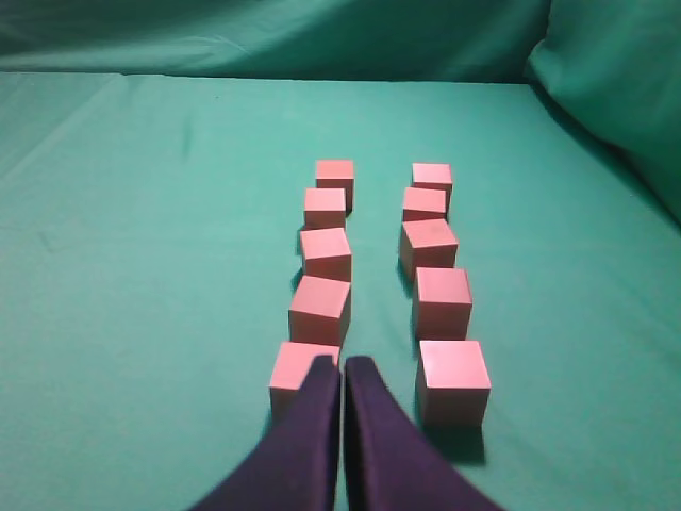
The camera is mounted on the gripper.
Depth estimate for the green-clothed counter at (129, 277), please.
I'd estimate 340 millimeters.

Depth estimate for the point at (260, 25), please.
I'd estimate 664 millimeters.

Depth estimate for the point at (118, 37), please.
I'd estimate 699 millimeters.

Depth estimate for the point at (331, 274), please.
I'd estimate 331 millimeters.

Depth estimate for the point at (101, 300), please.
I'd estimate 321 millimeters.

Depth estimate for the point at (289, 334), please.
I'd estimate 295 millimeters.

